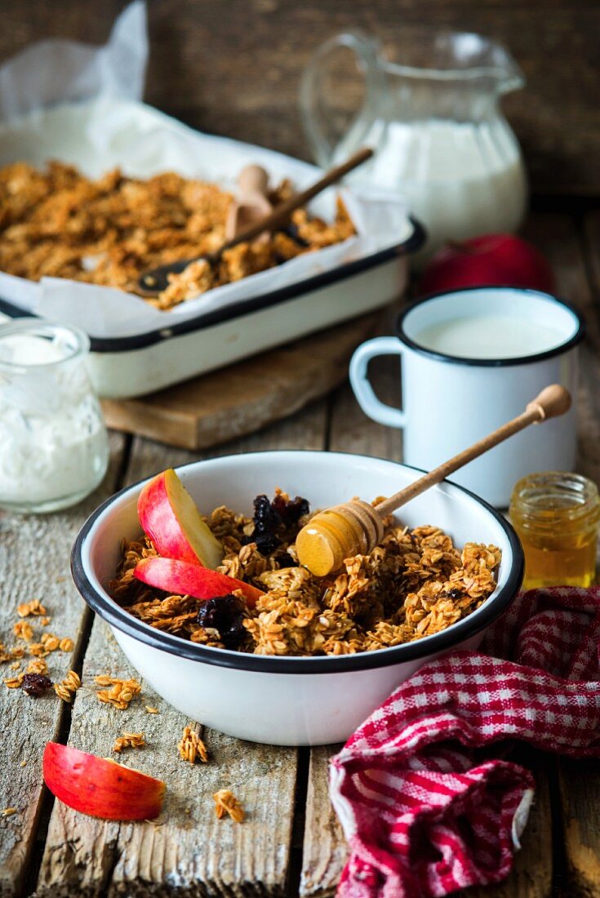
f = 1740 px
The distance of the whole red apple near (486, 266) from the enamel mug near (477, 382) is about 22.4 centimetres.
Between the glass pitcher near (426, 127) and the honey dipper near (368, 518), the one that lies farther from the camera is the glass pitcher.
From the camera's viewpoint, the farther of the whole red apple near (486, 266) and the enamel mug near (477, 382) is the whole red apple.
In camera coordinates, the point at (455, 191) has a depth of 109.2 centimetres.
The point at (393, 682) appears at a camera distance of 66.5 centimetres.
The estimated depth of the point at (218, 112) from the camera is 129.5 centimetres.
From where the picture was taken, the point at (592, 661) is about 71.3 centimetres away.
